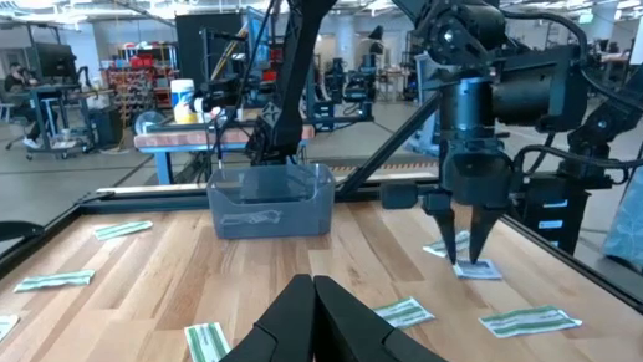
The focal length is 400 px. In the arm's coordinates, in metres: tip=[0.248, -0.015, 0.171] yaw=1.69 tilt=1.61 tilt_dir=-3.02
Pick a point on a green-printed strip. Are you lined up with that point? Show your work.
Green-printed strip: pixel (547, 309)
Spot straight below the gripper: below the picture
Offset right in the picture ≈ 0.260 m
Offset up in the picture ≈ 0.274 m
Picture right, in the arm's axes = (cos(yaw), sin(yaw)) = (cos(1.69), sin(1.69)) = (-0.119, 0.993)
Picture up, in the arm's axes = (-sin(yaw), cos(yaw)) = (-0.993, -0.119)
Move = offset right * picture right + offset up * picture up = 0.260 * (-0.119, 0.993) + 0.274 * (-0.993, -0.119) = (-0.303, 0.226) m
Target = tip + move = (0.248, -0.015) + (-0.303, 0.226) = (-0.055, 0.211) m
Distance to move = sqrt((-0.303)^2 + 0.226^2) = 0.378 m
Lined up (within 0.02 m)? 0.378 >= 0.02, so no
